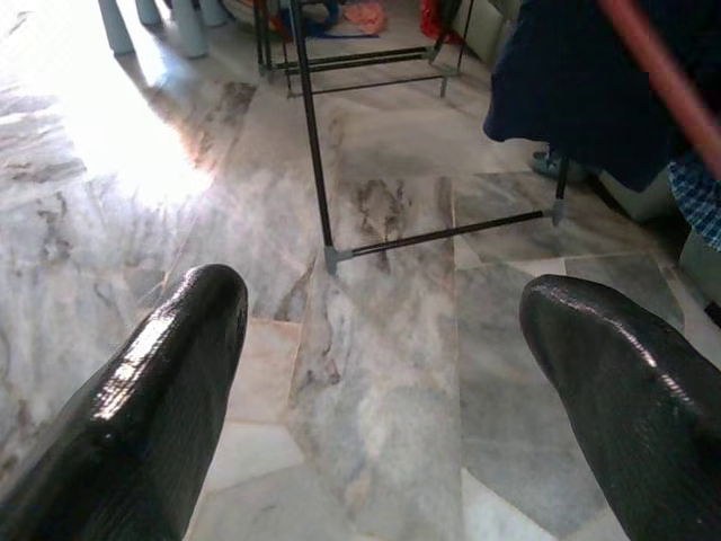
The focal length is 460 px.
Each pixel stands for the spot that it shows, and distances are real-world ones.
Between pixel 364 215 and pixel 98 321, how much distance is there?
1.958 feet

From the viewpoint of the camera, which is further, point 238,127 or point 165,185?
point 238,127

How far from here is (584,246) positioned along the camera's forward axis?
1037 mm

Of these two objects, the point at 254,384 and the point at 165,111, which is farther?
the point at 165,111

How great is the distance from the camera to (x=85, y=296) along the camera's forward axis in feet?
2.98

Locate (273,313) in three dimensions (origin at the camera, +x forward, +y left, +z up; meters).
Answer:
(0.898, 0.182, -0.083)

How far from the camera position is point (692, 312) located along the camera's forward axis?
93.4cm

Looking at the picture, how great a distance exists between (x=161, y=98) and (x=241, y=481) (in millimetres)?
1133

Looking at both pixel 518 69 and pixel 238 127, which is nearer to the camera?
pixel 518 69

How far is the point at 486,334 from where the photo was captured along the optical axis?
2.914 feet

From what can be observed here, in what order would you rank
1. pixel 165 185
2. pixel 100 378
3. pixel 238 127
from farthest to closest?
1. pixel 238 127
2. pixel 165 185
3. pixel 100 378

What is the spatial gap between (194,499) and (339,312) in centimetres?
83.1

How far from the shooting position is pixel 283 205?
1.08 meters

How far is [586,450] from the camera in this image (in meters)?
0.08

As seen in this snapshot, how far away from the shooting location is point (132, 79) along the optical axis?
4.606ft

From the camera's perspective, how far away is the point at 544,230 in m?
1.06

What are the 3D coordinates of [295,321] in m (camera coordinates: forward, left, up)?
(0.889, 0.136, -0.097)

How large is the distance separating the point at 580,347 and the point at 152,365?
0.231 ft

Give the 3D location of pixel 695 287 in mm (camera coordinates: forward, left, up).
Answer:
(944, -687, -33)

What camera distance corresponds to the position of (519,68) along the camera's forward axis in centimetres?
48.4

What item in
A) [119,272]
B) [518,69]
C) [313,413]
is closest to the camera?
[518,69]

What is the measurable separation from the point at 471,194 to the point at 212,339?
1.11m
